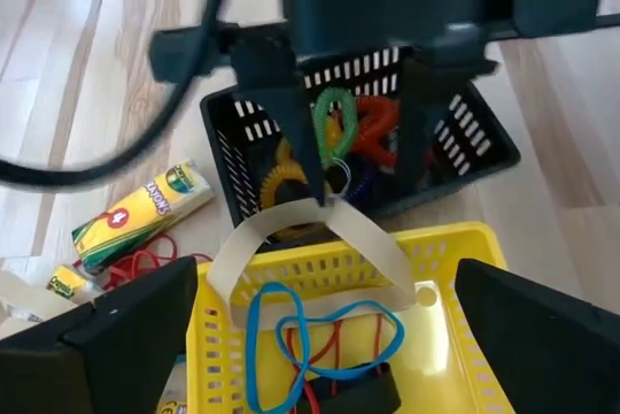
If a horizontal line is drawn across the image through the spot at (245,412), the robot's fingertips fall above it.
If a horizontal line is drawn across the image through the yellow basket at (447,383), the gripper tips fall above it.
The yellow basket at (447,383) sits 14.3 centimetres from the gripper's fingertips.
